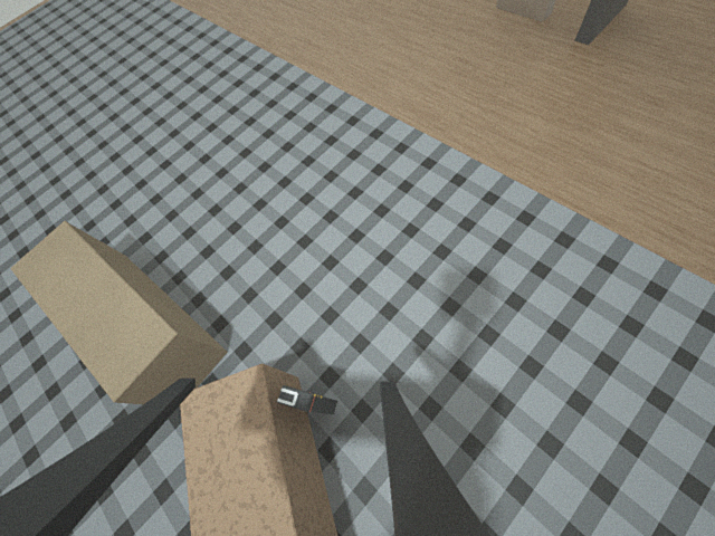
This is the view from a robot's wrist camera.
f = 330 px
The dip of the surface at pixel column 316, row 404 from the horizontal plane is 90 degrees.
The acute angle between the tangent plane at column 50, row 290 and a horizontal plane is 0 degrees.
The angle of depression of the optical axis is 64 degrees.
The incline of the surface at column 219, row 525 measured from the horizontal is 0 degrees.
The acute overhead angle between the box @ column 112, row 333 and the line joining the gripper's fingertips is 37 degrees.
